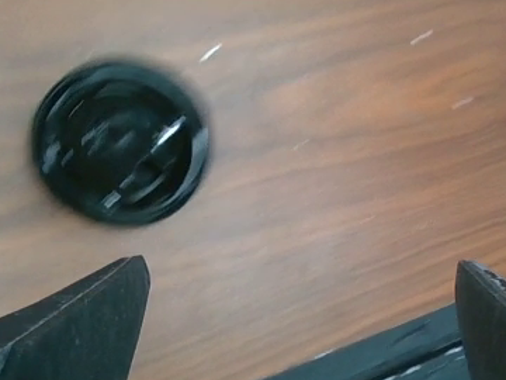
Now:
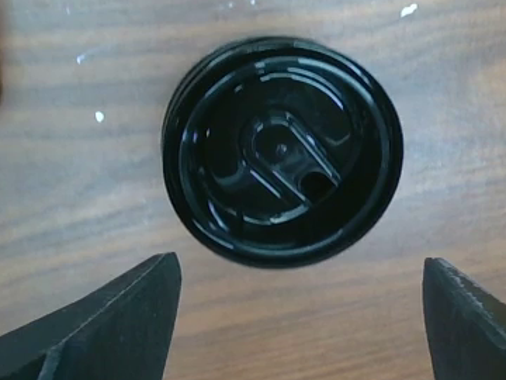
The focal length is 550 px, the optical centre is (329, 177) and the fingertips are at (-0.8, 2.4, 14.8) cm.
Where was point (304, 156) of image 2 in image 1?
[141, 148]
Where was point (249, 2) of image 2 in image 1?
[86, 49]
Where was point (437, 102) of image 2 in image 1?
[240, 117]
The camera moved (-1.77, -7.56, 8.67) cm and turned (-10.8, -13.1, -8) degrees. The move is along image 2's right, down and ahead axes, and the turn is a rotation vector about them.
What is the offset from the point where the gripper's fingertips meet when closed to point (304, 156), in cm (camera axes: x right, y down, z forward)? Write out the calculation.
Match in image 1: (141, 148)
Lens distortion: small
Without the rotation = (141, 148) rotated by (10.8, 13.1, 8) degrees = (283, 29)
Parallax in y = 29 - 156 = -127 px
Pixels from centre = 29 - 177 = -148 px
Depth = (focal length * move down - pixels from centre * move ahead) / parallax = (550 * (-7.56) - (-148) * 8.67) / (-127) = (-4158 - (-1283.16)) / (-127) = -2874.84 / (-127) = 22.6 cm
Right of the camera = (x - centre x) * depth / focal length = (304 - 329) * 22.6 / 550 = -1.0 cm
Down from the camera = (y - centre y) * depth / focal length = (156 - 177) * 22.6 / 550 = -0.9 cm
From the fingertips = (right, down, depth) - fingertips = (-1.0, -0.9, 22.6) - (-0.8, 2.4, 14.8) = (-0.2, -3.3, 7.8) cm
Between the fingers? no
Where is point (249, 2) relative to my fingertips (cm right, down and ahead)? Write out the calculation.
Match in image 1: (86, 49)
Lens distortion: small
Without the rotation = (86, 49) rotated by (10.8, 13.1, 8) degrees = (240, -78)
Parallax in y = -78 - 2 = -80 px
Pixels from centre = -78 - 177 = -255 px
Depth = (focal length * move down - pixels from centre * move ahead) / parallax = (550 * (-7.56) - (-255) * 8.67) / (-80) = (-4158 - (-2210.85)) / (-80) = -1947.15 / (-80) = 24.3 cm
Right of the camera = (x - centre x) * depth / focal length = (249 - 329) * 24.3 / 550 = -3.5 cm
Down from the camera = (y - centre y) * depth / focal length = (2 - 177) * 24.3 / 550 = -7.7 cm
From the fingertips = (right, down, depth) - fingertips = (-3.5, -7.7, 24.3) - (-0.8, 2.4, 14.8) = (-2.7, -10.1, 9.5) cm
Between the fingers? no
